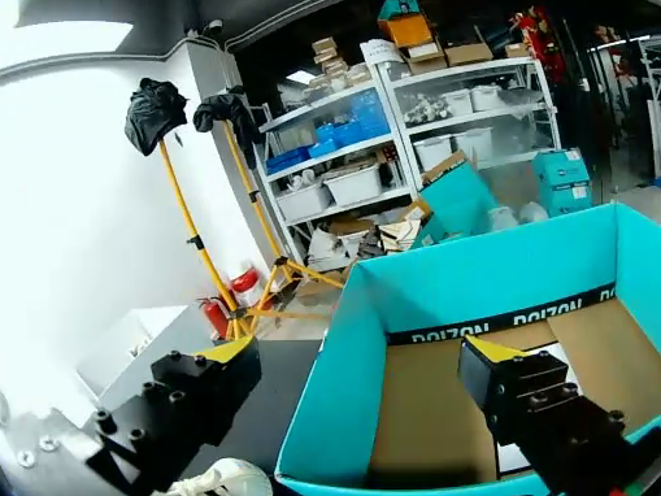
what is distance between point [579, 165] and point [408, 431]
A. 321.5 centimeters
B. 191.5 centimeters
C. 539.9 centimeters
B
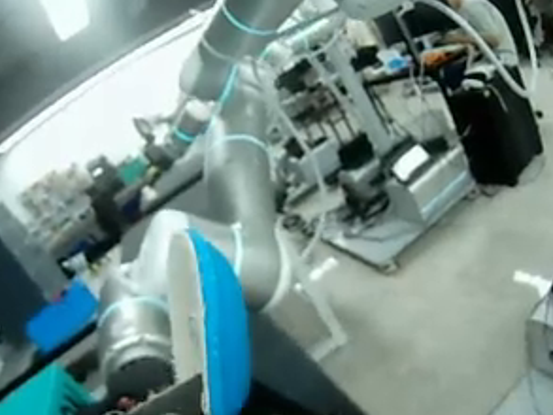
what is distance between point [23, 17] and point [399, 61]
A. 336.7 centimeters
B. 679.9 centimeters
A
